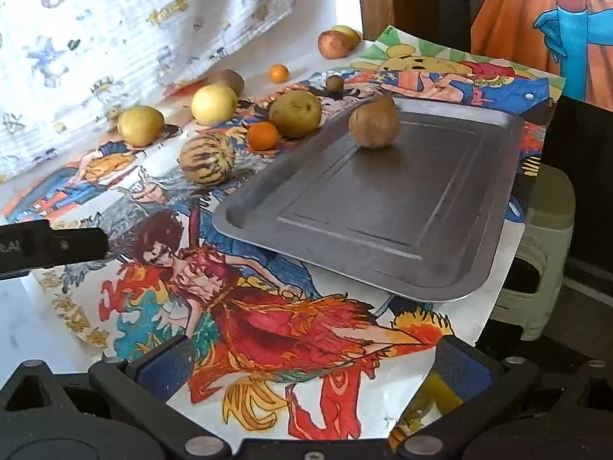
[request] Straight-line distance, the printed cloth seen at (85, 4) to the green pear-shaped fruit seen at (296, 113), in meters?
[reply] 0.317 m
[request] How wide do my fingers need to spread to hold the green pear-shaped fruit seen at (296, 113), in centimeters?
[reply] 5.3 cm
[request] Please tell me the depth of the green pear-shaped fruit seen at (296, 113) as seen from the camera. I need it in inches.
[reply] 14.0 in
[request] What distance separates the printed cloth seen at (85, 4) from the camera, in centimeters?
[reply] 32.5 cm
